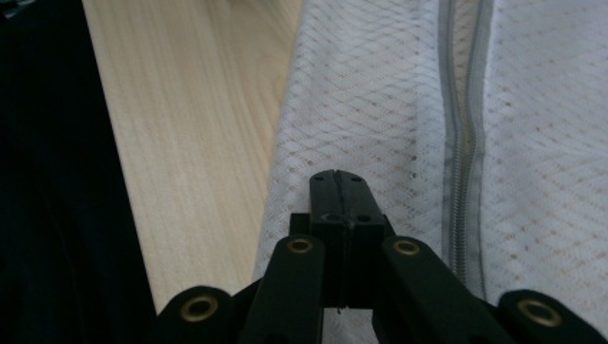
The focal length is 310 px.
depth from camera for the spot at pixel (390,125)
12.6 cm
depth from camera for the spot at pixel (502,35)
13.7 cm
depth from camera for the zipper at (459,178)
11.7 cm
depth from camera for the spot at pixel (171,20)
14.7 cm
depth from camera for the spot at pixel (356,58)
13.8 cm
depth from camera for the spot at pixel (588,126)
11.8 cm
